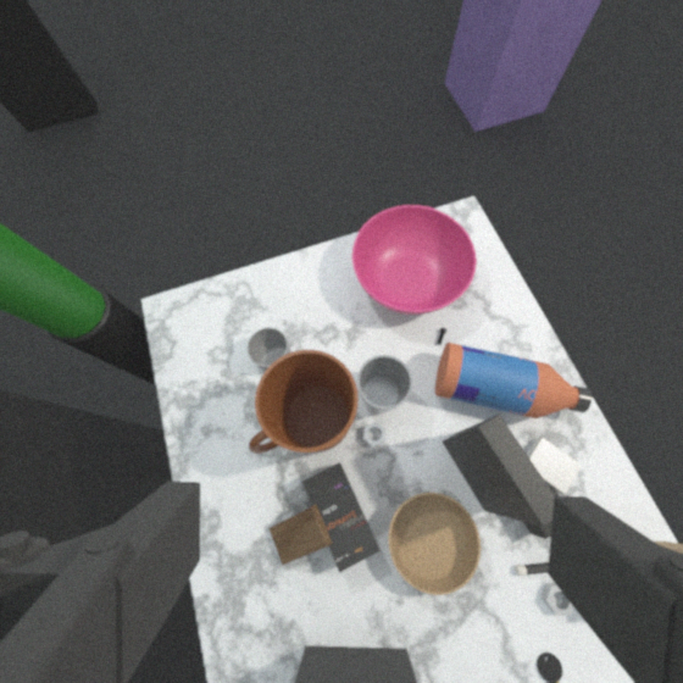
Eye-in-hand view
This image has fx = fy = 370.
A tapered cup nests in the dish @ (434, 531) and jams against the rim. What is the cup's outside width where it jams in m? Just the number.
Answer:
0.091
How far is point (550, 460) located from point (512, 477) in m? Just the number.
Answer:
0.159
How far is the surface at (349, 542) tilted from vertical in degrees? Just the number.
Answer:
90
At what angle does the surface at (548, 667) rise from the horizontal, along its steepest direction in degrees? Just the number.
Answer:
1
